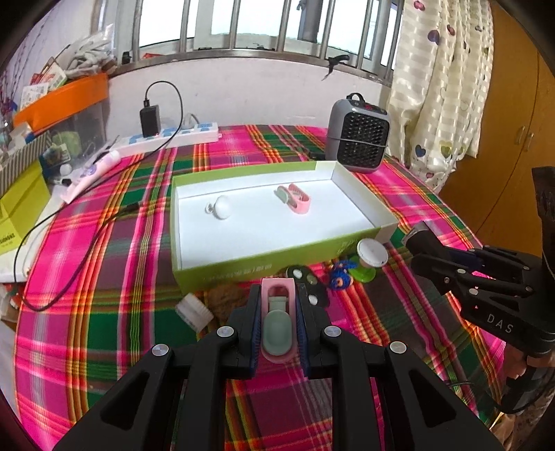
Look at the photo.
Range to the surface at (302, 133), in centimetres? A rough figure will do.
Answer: 50
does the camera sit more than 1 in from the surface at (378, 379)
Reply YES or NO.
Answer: YES
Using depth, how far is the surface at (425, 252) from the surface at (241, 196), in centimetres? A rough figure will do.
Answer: 22
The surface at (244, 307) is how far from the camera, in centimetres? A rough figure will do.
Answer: 9
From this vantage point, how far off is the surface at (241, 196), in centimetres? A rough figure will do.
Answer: 27
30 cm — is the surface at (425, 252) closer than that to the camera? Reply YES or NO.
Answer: YES
